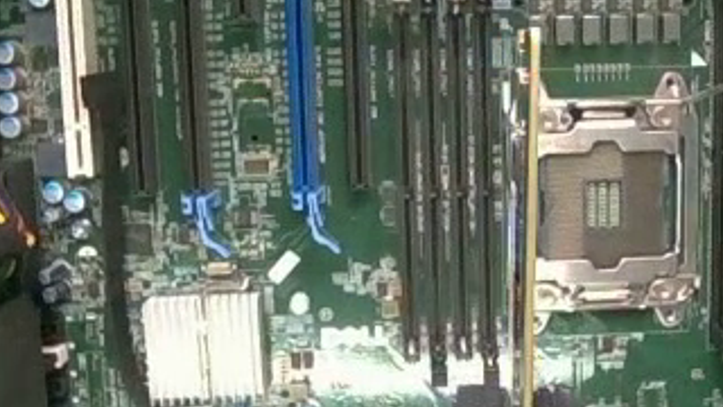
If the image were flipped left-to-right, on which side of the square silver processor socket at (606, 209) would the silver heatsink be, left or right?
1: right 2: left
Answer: 1
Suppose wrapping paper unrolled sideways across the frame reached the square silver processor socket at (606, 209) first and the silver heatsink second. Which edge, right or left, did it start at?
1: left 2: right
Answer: 2
